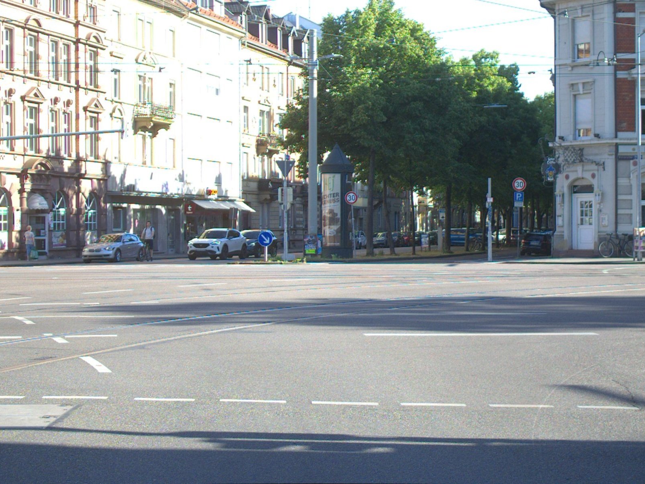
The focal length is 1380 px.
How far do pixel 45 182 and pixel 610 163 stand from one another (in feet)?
91.0

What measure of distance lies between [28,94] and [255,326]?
169 feet

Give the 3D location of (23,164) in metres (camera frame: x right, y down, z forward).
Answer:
(-14.42, -3.70, 66.45)

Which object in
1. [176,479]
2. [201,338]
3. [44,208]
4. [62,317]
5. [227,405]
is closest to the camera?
[176,479]

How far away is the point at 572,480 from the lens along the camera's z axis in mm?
8067

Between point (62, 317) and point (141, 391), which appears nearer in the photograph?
point (141, 391)

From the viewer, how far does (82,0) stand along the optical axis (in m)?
72.7

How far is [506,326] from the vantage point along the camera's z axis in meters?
18.6

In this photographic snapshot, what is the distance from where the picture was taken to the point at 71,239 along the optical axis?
7209 cm

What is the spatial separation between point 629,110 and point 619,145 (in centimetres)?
152

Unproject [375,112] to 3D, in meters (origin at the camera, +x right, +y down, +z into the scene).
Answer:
(2.52, -6.15, 65.97)

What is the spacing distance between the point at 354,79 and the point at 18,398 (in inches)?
2277

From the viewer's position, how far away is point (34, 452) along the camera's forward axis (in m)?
8.48

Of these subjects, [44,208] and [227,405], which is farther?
[44,208]

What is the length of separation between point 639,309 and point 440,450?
520 inches

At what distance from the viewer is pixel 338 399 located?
1122 cm

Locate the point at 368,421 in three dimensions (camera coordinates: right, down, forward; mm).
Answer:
(337, 1306, 10119)

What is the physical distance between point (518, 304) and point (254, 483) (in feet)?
50.0

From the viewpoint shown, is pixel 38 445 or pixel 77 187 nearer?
pixel 38 445

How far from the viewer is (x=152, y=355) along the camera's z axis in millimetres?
14304

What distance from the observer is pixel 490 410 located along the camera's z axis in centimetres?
1071

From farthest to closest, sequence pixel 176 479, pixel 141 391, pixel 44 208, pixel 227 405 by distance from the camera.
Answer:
1. pixel 44 208
2. pixel 141 391
3. pixel 227 405
4. pixel 176 479

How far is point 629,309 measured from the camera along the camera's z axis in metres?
21.5
